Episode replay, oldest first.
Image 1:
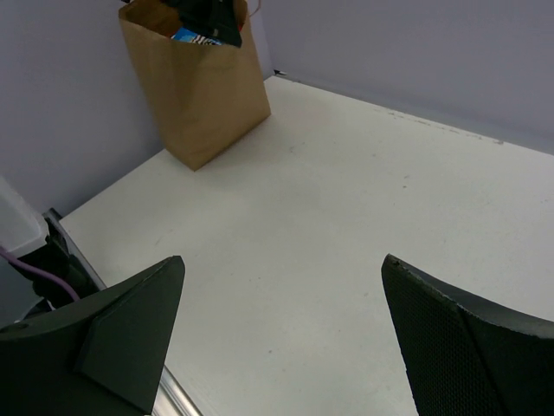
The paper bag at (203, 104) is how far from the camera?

70.9 cm

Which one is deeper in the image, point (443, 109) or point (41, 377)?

point (443, 109)

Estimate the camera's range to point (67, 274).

53.1 cm

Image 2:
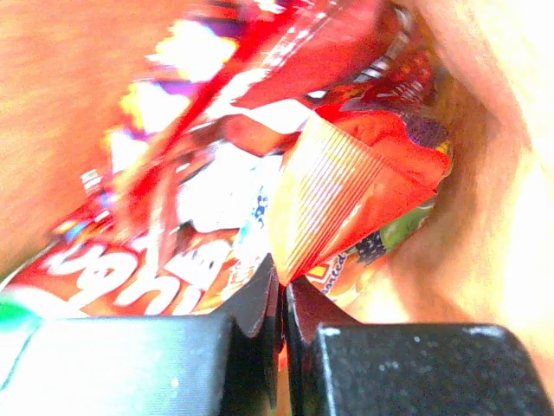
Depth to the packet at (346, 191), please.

10.8 cm

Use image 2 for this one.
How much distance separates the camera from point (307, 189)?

10.6 cm

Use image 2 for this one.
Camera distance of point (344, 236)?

11.4 cm

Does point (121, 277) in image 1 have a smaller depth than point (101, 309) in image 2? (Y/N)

N

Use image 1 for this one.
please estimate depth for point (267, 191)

68.7 cm

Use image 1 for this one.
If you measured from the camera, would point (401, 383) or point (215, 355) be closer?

point (401, 383)

